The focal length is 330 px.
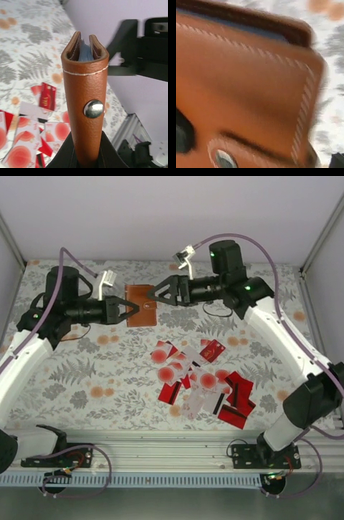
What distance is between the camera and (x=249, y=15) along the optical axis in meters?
0.12

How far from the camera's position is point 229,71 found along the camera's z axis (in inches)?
4.60

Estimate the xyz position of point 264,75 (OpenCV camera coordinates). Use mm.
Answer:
(1, -3, 111)

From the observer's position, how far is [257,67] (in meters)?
0.11

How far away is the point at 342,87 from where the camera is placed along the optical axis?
0.48 m

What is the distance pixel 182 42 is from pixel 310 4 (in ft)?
1.51

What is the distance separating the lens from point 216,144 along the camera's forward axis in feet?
0.45

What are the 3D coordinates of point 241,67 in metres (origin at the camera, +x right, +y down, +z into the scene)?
(-0.006, -0.006, 0.113)

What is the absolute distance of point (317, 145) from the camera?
475mm

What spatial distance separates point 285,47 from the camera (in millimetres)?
104

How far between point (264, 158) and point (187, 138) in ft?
0.12

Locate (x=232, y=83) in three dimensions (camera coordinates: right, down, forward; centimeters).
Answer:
(-1.0, 0.0, 11.9)

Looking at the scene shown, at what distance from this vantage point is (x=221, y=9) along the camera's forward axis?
0.393 ft

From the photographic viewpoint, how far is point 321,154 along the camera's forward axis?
468mm
